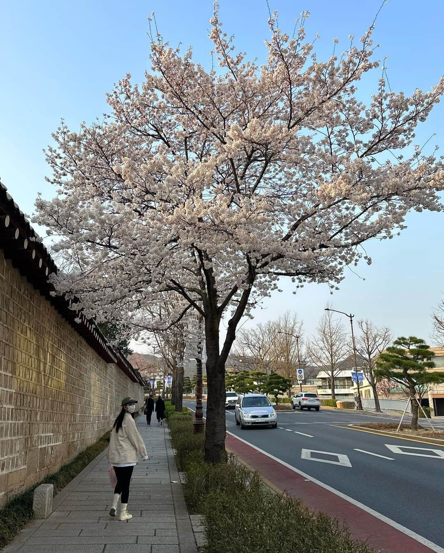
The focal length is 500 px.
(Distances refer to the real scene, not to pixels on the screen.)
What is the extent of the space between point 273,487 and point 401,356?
13.1 metres

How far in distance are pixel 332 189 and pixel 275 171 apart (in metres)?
3.61

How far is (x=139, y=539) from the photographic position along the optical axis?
566 centimetres

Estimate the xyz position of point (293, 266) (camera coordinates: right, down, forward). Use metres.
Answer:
(1.47, -0.21, 10.17)

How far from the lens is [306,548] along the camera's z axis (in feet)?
12.1

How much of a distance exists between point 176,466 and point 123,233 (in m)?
6.11

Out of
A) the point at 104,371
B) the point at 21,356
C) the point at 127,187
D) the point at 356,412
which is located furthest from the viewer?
the point at 356,412

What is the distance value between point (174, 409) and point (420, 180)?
26001 millimetres

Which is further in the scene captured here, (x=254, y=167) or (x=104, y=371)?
(x=104, y=371)

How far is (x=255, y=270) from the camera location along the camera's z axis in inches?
384

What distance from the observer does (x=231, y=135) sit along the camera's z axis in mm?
8297

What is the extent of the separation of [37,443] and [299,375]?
126 feet

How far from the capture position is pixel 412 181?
8.84m

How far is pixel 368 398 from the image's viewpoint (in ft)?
185

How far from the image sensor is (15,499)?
6.66 metres

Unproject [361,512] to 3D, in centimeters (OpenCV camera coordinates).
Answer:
(210, 355, 747)

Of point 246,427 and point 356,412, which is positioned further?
point 356,412

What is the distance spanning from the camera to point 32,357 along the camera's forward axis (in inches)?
304

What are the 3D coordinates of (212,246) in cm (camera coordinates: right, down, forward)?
(-17, -54, 891)

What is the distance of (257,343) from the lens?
64.2m

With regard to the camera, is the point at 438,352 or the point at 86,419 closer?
the point at 86,419

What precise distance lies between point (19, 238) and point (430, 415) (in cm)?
3844

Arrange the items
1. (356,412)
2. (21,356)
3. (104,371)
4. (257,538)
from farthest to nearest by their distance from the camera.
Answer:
(356,412) > (104,371) > (21,356) > (257,538)
